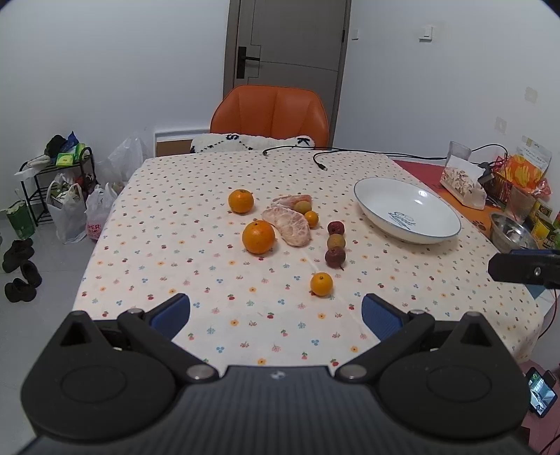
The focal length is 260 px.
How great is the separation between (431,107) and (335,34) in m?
1.046

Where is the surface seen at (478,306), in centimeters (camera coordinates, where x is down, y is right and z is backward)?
(10.0, 27.9, -26.9)

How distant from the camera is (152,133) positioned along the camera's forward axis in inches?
62.40

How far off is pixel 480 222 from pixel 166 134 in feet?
6.017

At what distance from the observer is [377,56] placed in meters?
1.270

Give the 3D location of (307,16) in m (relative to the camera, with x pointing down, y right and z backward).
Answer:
(-1.543, 0.211, -1.360)

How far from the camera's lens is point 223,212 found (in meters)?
0.403

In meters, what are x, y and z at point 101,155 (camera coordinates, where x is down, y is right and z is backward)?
(-0.575, -1.292, -1.531)

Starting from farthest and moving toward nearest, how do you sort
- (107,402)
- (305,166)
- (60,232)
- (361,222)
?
(60,232), (305,166), (361,222), (107,402)

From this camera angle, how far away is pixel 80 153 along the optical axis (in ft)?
4.336

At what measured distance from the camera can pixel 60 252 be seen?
4.196 feet

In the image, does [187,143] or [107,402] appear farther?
[187,143]

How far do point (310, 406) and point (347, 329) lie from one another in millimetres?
214

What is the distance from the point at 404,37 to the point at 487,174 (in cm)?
97.8

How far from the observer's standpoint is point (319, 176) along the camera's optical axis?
555 mm

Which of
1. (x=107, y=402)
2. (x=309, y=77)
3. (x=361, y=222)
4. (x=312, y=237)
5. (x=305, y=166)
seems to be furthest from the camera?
(x=309, y=77)

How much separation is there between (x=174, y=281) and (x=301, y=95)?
964mm

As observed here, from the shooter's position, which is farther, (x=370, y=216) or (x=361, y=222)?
(x=361, y=222)

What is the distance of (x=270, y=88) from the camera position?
999 millimetres

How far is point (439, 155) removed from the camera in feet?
3.346

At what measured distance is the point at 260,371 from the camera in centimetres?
6.2

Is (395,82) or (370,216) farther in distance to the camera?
(395,82)

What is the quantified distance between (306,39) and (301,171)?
60.95 inches
